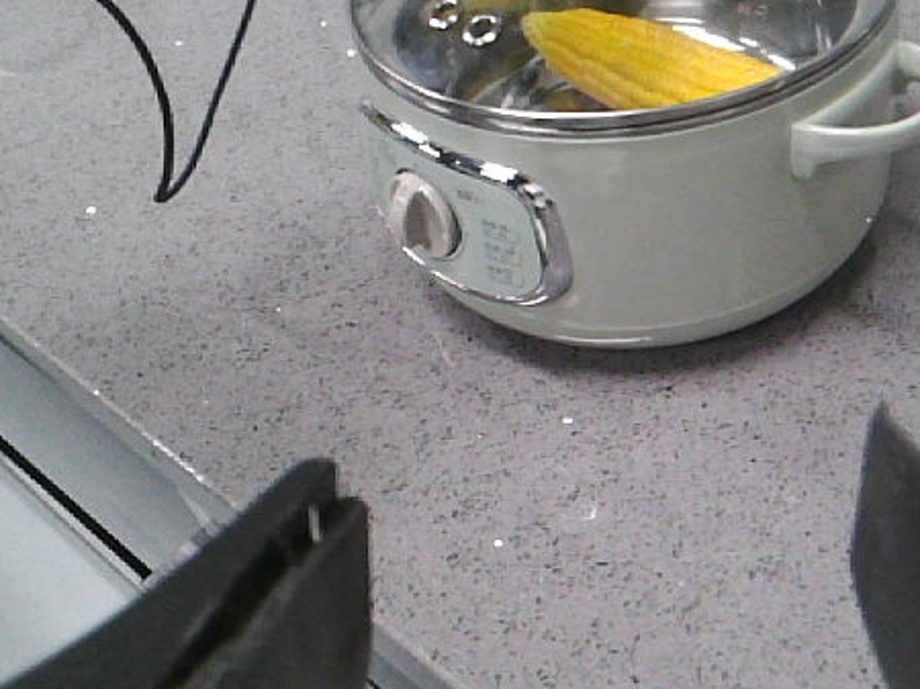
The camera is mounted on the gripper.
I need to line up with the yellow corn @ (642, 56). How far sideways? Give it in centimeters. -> right: 2.2
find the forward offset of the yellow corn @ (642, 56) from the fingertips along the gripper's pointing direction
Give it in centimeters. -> 37.7
